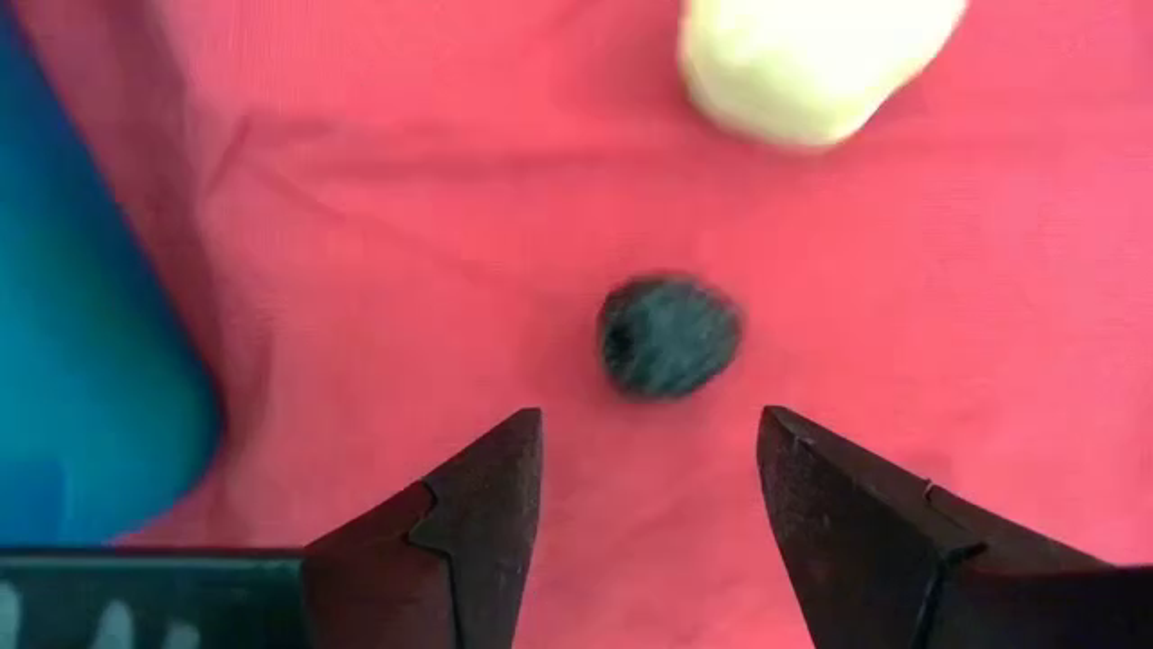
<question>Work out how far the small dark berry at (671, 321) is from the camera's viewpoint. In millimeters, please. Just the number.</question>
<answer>108</answer>
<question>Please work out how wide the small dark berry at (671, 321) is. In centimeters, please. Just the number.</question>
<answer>2.8</answer>
